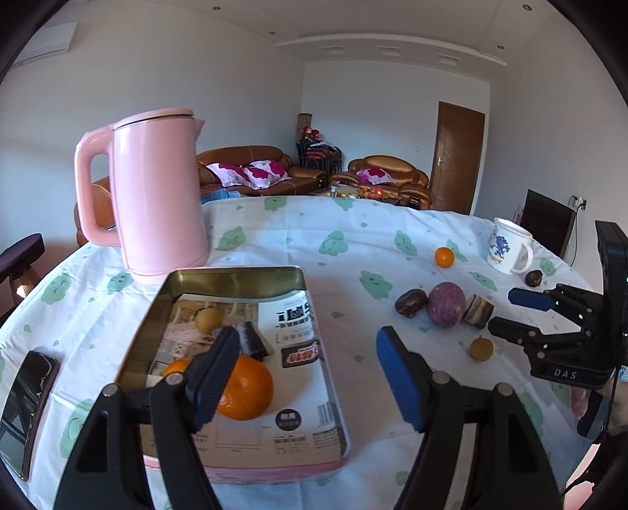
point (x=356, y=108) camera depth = 363.9 centimetres
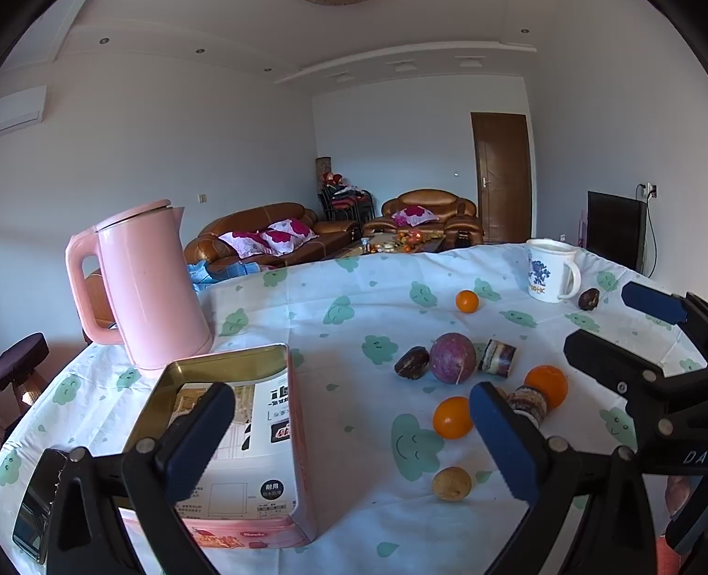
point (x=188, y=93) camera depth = 212.8 centimetres
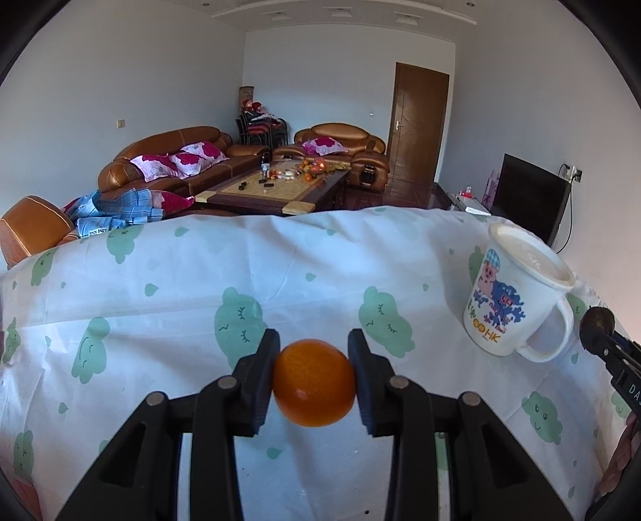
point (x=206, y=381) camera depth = 14.5 centimetres
